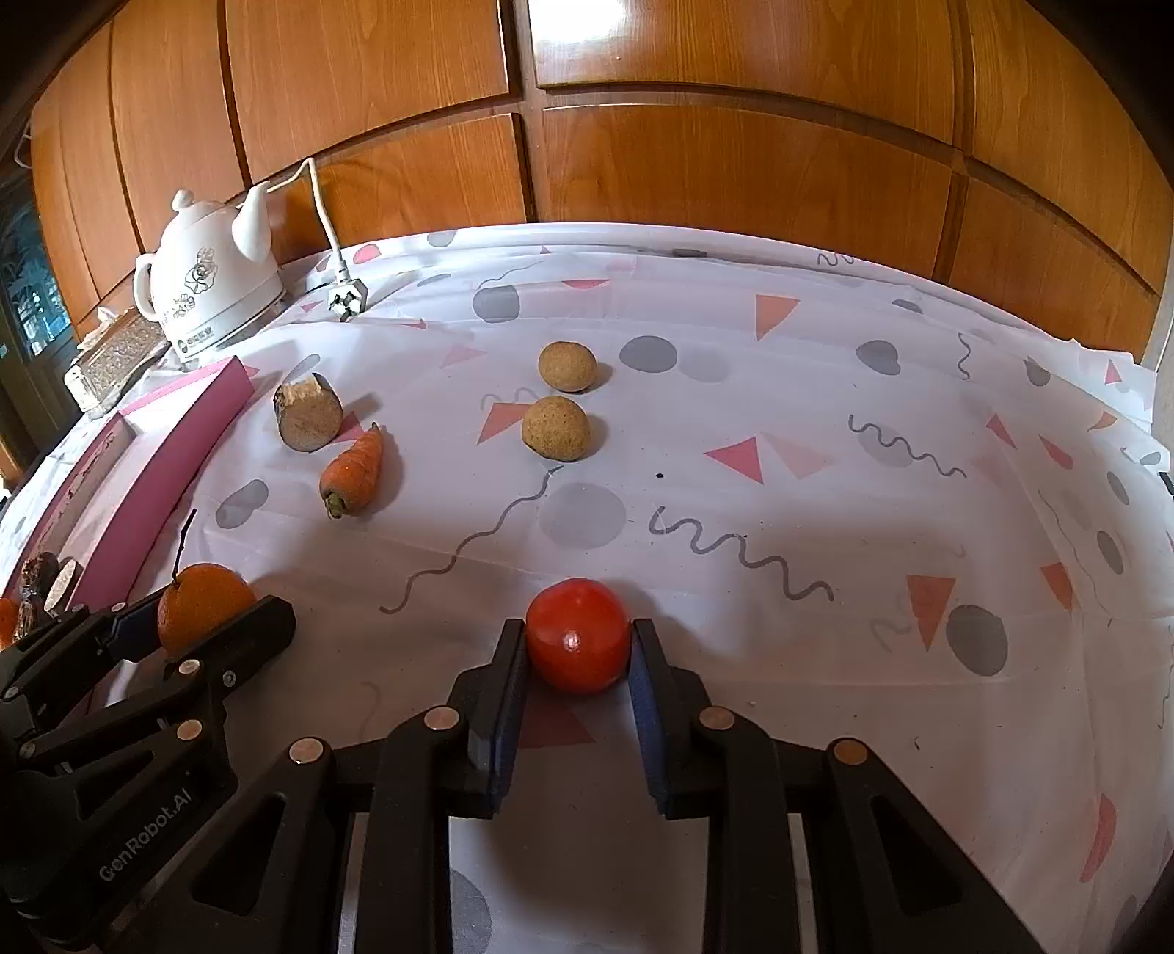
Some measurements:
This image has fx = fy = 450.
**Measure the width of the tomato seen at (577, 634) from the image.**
26 mm

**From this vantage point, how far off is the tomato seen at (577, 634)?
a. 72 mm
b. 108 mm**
b.

